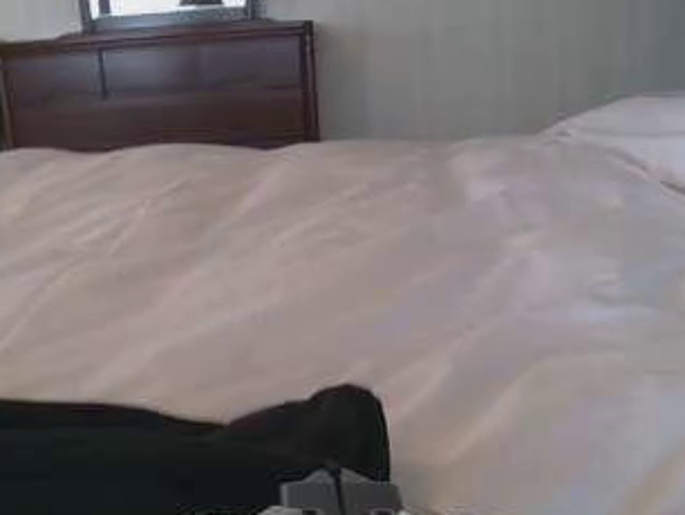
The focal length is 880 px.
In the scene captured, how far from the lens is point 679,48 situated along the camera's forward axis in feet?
11.82

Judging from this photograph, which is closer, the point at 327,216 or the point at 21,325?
the point at 21,325

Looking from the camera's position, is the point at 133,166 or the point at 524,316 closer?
the point at 524,316

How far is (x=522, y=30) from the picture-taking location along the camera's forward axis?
11.771ft

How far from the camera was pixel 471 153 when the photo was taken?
4.275ft

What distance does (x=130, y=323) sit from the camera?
61.9 cm

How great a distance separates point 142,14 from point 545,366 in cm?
331.9

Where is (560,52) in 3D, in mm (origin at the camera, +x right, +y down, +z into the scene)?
(869, -818, 3606)

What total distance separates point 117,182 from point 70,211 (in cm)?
18.9

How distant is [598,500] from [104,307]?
1.325 ft

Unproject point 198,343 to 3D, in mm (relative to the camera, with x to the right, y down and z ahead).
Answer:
(-94, 57, 566)

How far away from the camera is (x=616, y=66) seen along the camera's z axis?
11.870 feet

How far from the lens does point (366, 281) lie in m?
0.69

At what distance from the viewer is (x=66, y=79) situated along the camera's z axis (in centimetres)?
313.4

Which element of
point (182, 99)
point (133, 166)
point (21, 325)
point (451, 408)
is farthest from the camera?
point (182, 99)

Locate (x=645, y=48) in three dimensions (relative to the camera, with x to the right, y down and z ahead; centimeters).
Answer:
(120.5, -83.2, 360.4)

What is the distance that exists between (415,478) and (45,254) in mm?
525

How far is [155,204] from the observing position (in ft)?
3.31

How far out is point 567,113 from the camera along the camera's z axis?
363.6 centimetres

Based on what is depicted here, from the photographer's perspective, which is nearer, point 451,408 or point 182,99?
point 451,408

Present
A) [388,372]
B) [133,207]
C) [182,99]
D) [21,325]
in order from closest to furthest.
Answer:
[388,372] → [21,325] → [133,207] → [182,99]

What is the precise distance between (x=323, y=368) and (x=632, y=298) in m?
0.24

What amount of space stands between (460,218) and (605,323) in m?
0.32
